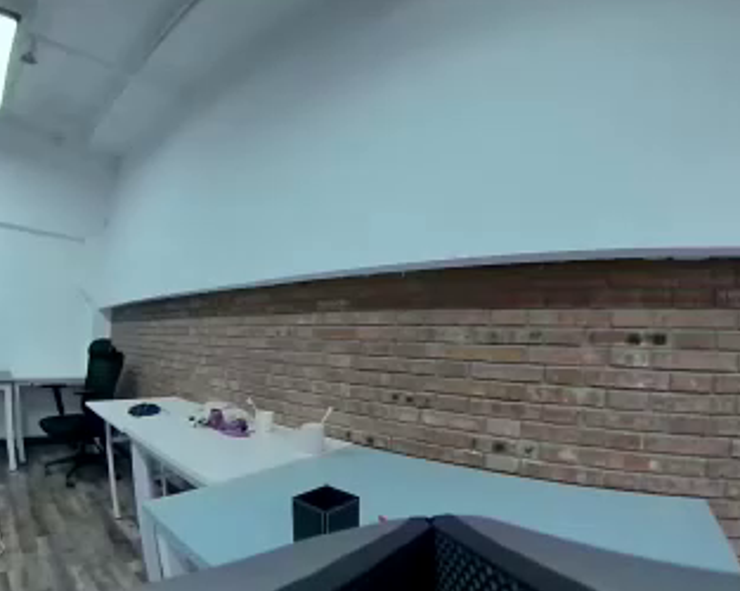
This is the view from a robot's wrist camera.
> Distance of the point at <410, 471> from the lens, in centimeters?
99.7 cm.
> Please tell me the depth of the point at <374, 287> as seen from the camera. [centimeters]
133.6 cm.
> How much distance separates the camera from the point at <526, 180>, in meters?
0.914 m.
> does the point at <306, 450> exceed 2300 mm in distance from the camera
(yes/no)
No.
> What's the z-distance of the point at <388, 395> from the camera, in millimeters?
1235 mm.
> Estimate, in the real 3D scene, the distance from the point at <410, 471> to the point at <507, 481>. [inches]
11.5 in.
